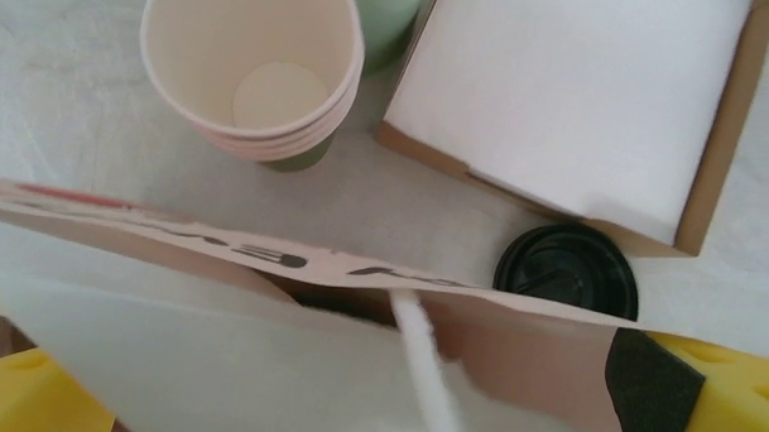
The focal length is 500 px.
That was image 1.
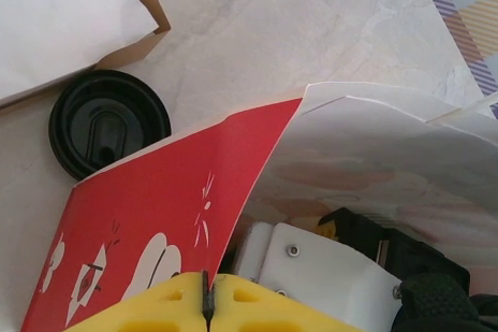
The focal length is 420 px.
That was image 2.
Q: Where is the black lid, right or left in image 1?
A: Right.
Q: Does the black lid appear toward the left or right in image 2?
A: Left.
